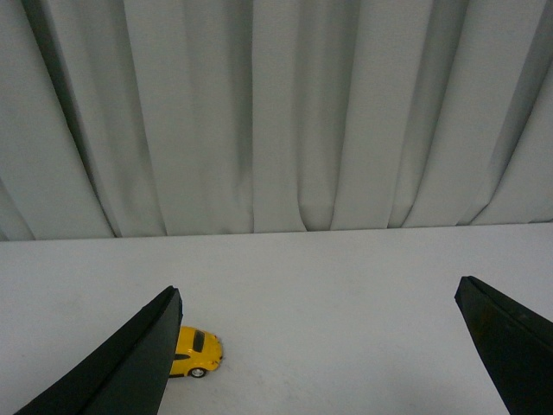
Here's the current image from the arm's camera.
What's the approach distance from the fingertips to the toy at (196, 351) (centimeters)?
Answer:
15.2
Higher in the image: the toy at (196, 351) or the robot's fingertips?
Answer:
the robot's fingertips
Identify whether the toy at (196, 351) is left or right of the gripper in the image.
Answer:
left
